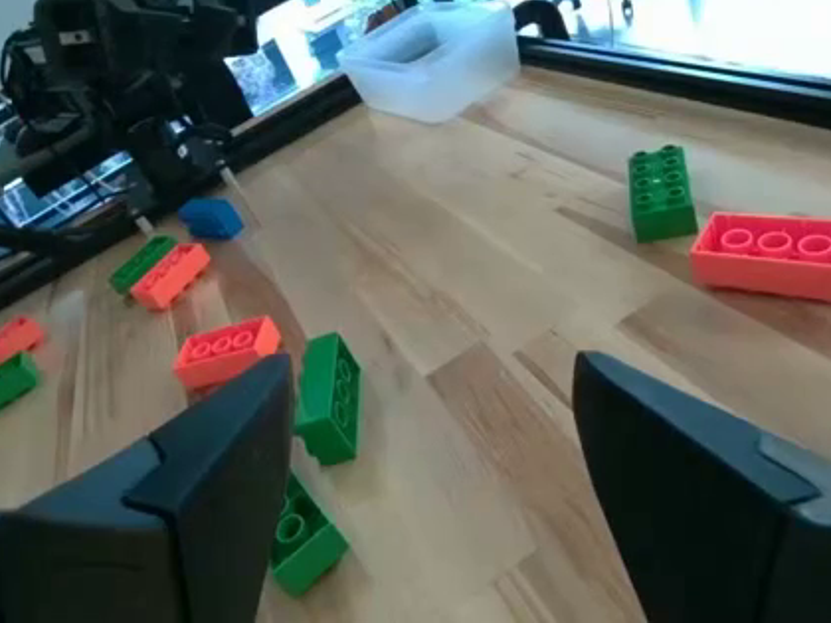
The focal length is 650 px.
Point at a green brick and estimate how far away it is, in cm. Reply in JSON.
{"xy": [8, 382], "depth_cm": 51.5}
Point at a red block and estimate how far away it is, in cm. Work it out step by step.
Position in the image: (760, 254)
Edges: (775, 293), (784, 218)
Size in the image = sqrt((784 - 775)^2 + (293 - 218)^2) = 76 px
Physical size ≈ 3.6 cm
Distance = focal length * physical size / size in the image = 650 * 3.6 / 76 = 30.8 cm
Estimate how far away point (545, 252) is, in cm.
38.8
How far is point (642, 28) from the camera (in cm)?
291.1
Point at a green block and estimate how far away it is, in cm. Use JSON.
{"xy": [665, 218], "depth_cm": 34.7}
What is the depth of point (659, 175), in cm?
36.8
